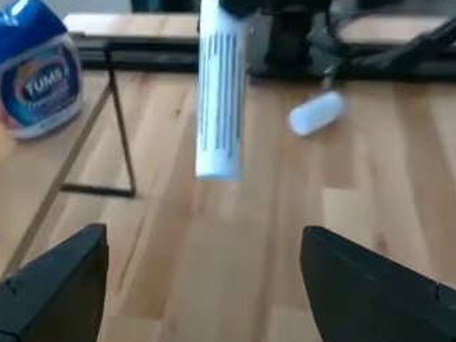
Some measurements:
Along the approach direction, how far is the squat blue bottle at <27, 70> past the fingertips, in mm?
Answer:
207 millimeters
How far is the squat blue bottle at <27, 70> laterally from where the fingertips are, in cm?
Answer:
10.8 centimeters to the left
